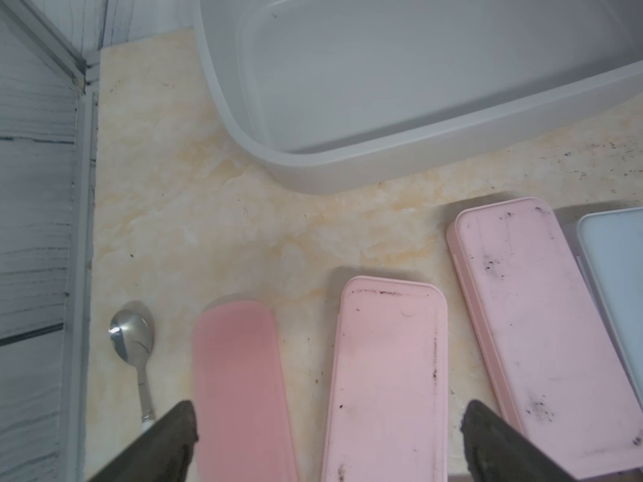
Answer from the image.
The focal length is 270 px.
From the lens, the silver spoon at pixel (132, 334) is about 0.24m away.
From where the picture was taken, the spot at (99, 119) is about 0.33m away.
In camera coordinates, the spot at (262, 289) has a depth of 0.25m.
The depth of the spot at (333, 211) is 0.27m.
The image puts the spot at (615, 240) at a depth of 0.22m.
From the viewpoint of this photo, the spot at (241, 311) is 0.24m away.
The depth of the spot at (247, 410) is 0.21m.
